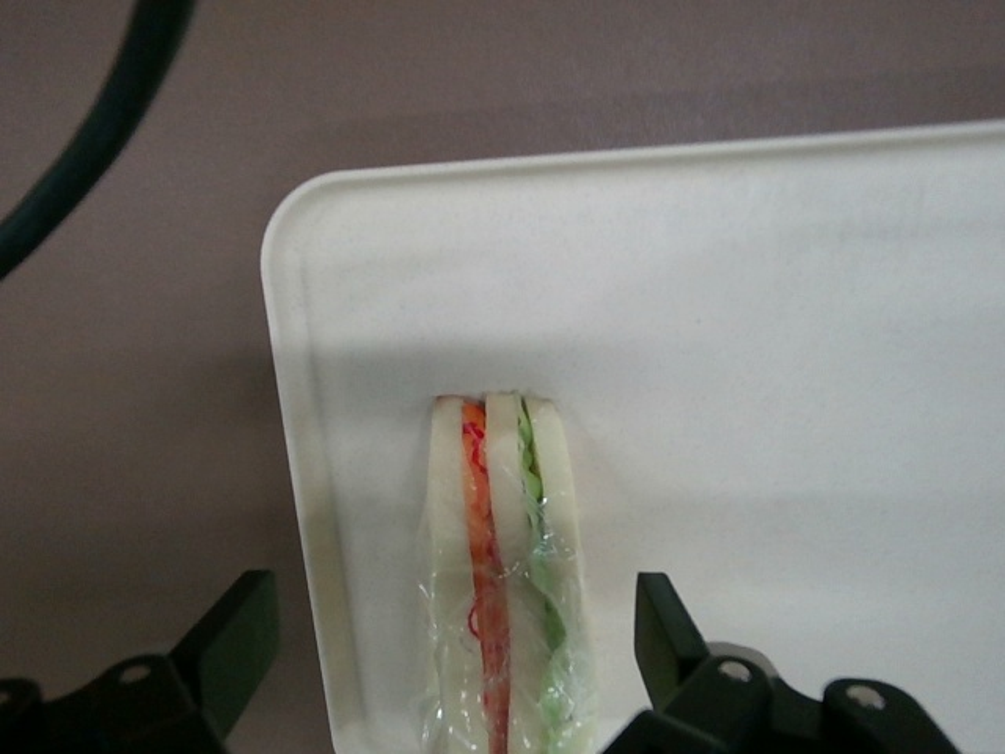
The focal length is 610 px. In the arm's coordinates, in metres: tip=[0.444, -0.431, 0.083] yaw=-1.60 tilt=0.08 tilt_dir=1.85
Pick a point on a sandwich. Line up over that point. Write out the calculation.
Sandwich: at (500, 566)
Where the gripper would land: (480, 516)
Gap right in the image ≈ 0.007 m
Gap up in the image ≈ -0.014 m
Image right, in the arm's axes = (cos(yaw), sin(yaw)) = (cos(-1.60), sin(-1.60)) = (-0.029, -1.000)
Image up, in the arm's axes = (-sin(yaw), cos(yaw)) = (1.000, -0.029)
Move = gap right * image right + gap up * image up = 0.007 * (-0.029, -1.000) + (-0.014) * (1.000, -0.029) = (-0.014, -0.007) m
New position = tip + move = (0.444, -0.431) + (-0.014, -0.007) = (0.430, -0.438) m
Distance to move = sqrt((-0.014)^2 + (-0.007)^2) = 0.016 m
Lined up before moving (within 0.02 m)? 0.016 < 0.02, so yes
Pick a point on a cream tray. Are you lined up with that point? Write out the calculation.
Cream tray: at (754, 314)
Where the gripper would land: (480, 516)
Gap right in the image ≈ 0.098 m
Gap up in the image ≈ 0.064 m
Image right, in the arm's axes = (cos(yaw), sin(yaw)) = (cos(-1.60), sin(-1.60)) = (-0.029, -1.000)
Image up, in the arm's axes = (-sin(yaw), cos(yaw)) = (1.000, -0.029)
Move = gap right * image right + gap up * image up = 0.098 * (-0.029, -1.000) + 0.064 * (1.000, -0.029) = (0.061, -0.100) m
New position = tip + move = (0.444, -0.431) + (0.061, -0.100) = (0.505, -0.531) m
Distance to move = sqrt(0.061^2 + (-0.100)^2) = 0.117 m
Lined up (within 0.02 m)? 0.117 >= 0.02, so no
